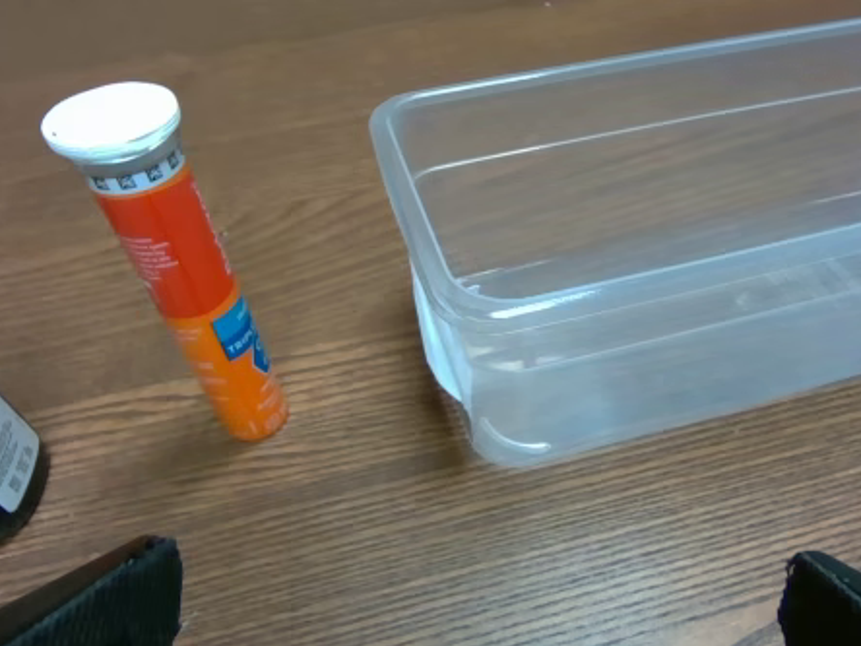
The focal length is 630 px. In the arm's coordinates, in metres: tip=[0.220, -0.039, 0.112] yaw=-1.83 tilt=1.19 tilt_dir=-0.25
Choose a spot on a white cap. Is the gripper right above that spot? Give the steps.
White cap: pixel (113, 123)
Going straight down, the gripper lands: below the image
Offset right in the image ~ -0.095 m
Offset up in the image ~ 0.113 m
Image right, in the arm's axes = (cos(yaw), sin(yaw)) = (cos(-1.83), sin(-1.83)) = (-0.256, -0.967)
Image up, in the arm's axes = (-sin(yaw), cos(yaw)) = (0.967, -0.256)
Move = offset right * image right + offset up * image up = -0.095 * (-0.256, -0.967) + 0.113 * (0.967, -0.256) = (0.134, 0.063) m
Target = tip + move = (0.220, -0.039) + (0.134, 0.063) = (0.354, 0.024) m
Distance to move = sqrt(0.134**2 + 0.063**2) = 0.148 m
Lined up (within 0.02 m)? 0.148 >= 0.02, so no
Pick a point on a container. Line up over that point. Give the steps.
Container: pixel (724, 222)
Going straight down, the gripper lands: below the image
Offset right in the image ~ 0.131 m
Offset up in the image ~ 0.246 m
Image right, in the arm's axes = (cos(yaw), sin(yaw)) = (cos(-1.83), sin(-1.83)) = (-0.256, -0.967)
Image up, in the arm's axes = (-sin(yaw), cos(yaw)) = (0.967, -0.256)
Move = offset right * image right + offset up * image up = 0.131 * (-0.256, -0.967) + 0.246 * (0.967, -0.256) = (0.204, -0.190) m
Target = tip + move = (0.220, -0.039) + (0.204, -0.190) = (0.424, -0.229) m
Distance to move = sqrt(0.204**2 + (-0.190)**2) = 0.279 m
Lined up to begin with (within 0.02 m)? 0.279 >= 0.02, so no
